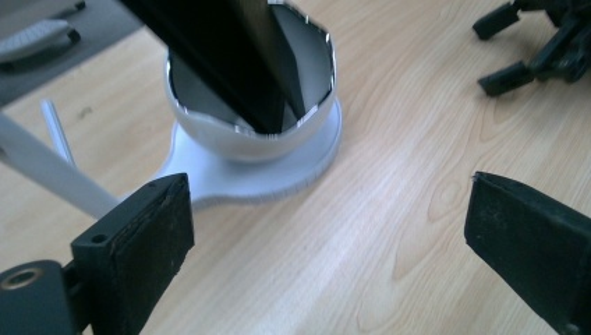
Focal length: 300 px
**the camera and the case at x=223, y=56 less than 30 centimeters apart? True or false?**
true

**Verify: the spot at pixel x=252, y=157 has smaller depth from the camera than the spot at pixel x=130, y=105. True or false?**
true

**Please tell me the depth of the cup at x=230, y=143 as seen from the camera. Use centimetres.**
about 21.3 centimeters

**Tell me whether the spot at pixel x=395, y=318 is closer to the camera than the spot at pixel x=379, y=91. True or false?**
true

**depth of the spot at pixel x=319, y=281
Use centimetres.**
about 22.1 centimeters

